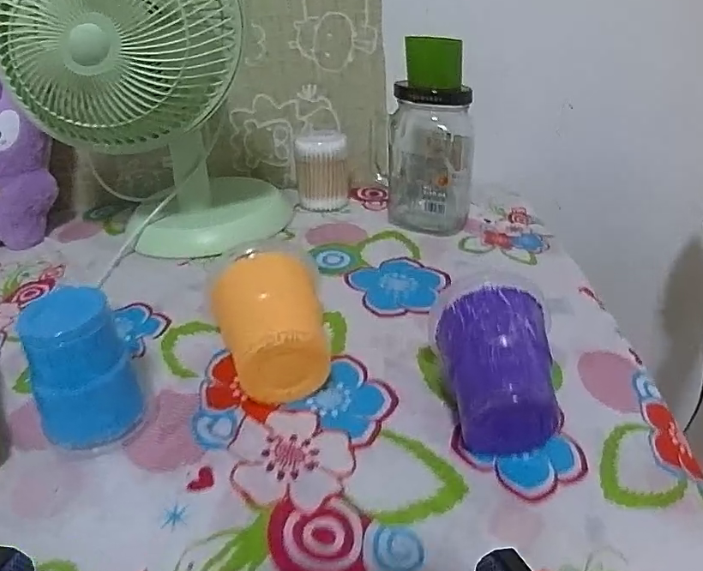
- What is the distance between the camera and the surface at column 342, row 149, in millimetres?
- Approx. 542 millimetres
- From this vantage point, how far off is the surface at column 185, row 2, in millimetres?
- Approx. 333 millimetres
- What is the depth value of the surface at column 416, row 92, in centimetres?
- Approx. 45.5 centimetres
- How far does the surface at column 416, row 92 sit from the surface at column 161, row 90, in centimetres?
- Approx. 21.8 centimetres
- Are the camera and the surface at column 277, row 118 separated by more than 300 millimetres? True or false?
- True
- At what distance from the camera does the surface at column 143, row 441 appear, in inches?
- Approx. 10.8 inches
